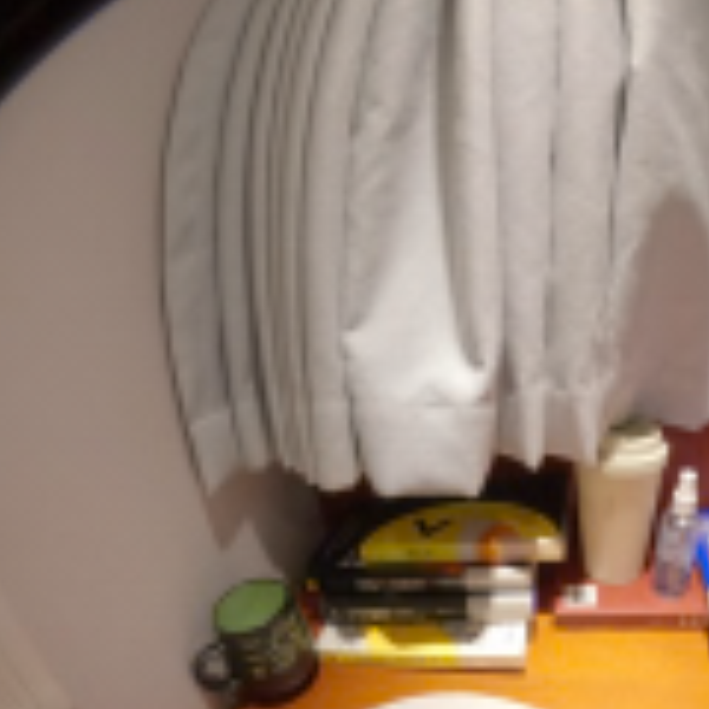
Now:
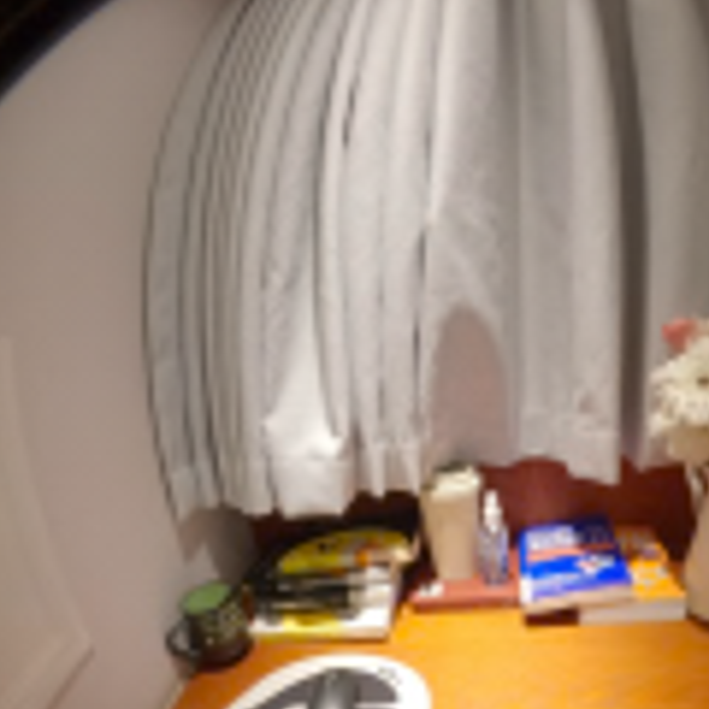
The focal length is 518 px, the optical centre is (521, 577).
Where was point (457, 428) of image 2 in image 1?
[646, 371]
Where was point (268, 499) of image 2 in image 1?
[352, 463]
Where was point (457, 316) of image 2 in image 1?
[672, 204]
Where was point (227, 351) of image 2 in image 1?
[287, 231]
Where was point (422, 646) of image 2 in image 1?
[574, 686]
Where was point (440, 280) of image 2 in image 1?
[652, 148]
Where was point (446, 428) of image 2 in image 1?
[634, 369]
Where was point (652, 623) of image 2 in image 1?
out of view
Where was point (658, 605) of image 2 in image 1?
out of view
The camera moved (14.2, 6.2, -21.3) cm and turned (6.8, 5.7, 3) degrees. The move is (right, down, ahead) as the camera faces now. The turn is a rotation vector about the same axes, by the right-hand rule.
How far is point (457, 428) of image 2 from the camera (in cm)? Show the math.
Match in image 1: (646, 371)
Lens distortion: too large to triangulate
Estimated depth ≈ 66.8 cm
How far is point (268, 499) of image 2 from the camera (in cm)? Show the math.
Match in image 1: (352, 463)
Lens distortion: too large to triangulate
Estimated depth ≈ 57.9 cm
